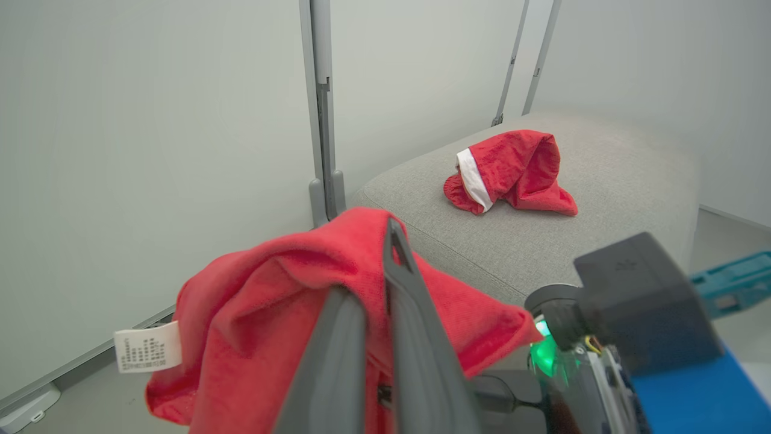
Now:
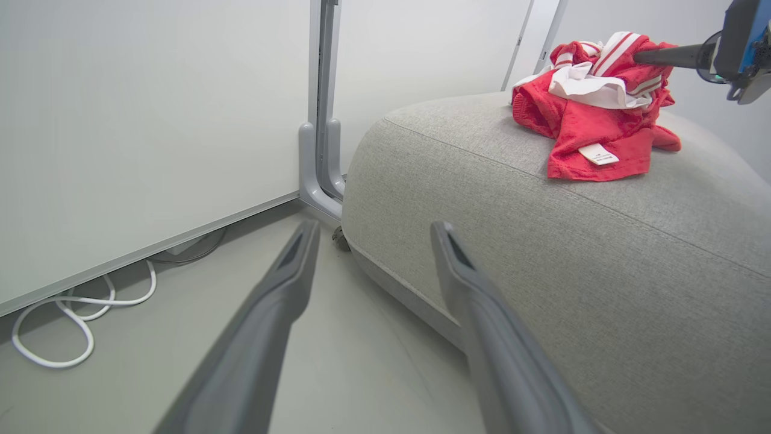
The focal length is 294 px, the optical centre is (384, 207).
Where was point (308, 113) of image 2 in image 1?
[314, 170]
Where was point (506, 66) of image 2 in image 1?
[501, 88]
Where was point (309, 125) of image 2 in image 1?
[317, 180]
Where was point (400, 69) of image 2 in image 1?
[392, 119]
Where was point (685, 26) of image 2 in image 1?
[667, 45]
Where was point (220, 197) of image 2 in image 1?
[253, 243]
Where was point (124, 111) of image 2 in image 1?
[186, 200]
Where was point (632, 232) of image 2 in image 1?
[502, 292]
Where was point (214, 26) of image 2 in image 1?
[240, 133]
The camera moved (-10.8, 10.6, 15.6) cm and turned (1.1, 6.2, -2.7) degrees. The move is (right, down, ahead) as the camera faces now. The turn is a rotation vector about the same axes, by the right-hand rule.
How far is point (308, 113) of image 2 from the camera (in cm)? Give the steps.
Same point in image 1: (314, 170)
Lens distortion: small
Without the rotation = (314, 170) rotated by (-1.1, -6.2, 2.7) degrees = (281, 171)
Shift in y = 171 - 113 = 58 px
Pixels from centre = 171 - 207 = -36 px
Depth = (focal length × move down - pixels from centre × move ahead) / shift = (294 × 10.6 - (-36) × 15.6) / 58 = (3116.4 - (-561.6)) / 58 = 3678 / 58 = 63.4 cm
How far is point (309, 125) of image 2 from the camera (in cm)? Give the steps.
Same point in image 1: (317, 180)
Lens distortion: small
Without the rotation = (317, 180) rotated by (-1.1, -6.2, 2.7) degrees = (284, 181)
Shift in y = 181 - 125 = 56 px
Pixels from centre = 181 - 207 = -26 px
Depth = (focal length × move down - pixels from centre × move ahead) / shift = (294 × 10.6 - (-26) × 15.6) / 56 = (3116.4 - (-405.6)) / 56 = 3522 / 56 = 62.9 cm
